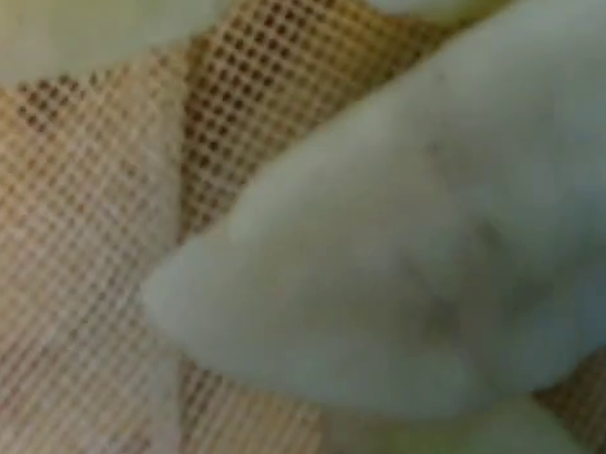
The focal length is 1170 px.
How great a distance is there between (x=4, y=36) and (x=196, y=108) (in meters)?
0.019

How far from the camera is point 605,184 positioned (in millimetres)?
98

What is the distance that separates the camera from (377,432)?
10.9cm

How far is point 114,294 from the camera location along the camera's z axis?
0.381ft

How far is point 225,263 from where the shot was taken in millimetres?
104

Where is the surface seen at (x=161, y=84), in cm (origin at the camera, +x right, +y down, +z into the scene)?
(-1.3, -1.3, 11.4)

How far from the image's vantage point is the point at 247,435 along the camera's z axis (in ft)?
0.373

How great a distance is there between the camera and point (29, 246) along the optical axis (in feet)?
0.381

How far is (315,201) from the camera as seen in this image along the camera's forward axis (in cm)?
10.1

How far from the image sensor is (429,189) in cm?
9.9

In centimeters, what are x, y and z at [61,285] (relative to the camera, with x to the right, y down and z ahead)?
(-2.3, 0.6, 11.6)

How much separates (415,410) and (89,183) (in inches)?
1.48

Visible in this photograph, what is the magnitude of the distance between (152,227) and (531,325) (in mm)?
38

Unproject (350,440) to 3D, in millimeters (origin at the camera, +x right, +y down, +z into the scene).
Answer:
(4, 20, 110)

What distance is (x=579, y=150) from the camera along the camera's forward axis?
0.097 m

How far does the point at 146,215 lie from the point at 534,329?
39 millimetres

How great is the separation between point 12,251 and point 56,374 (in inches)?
0.48

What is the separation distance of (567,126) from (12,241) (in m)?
0.053
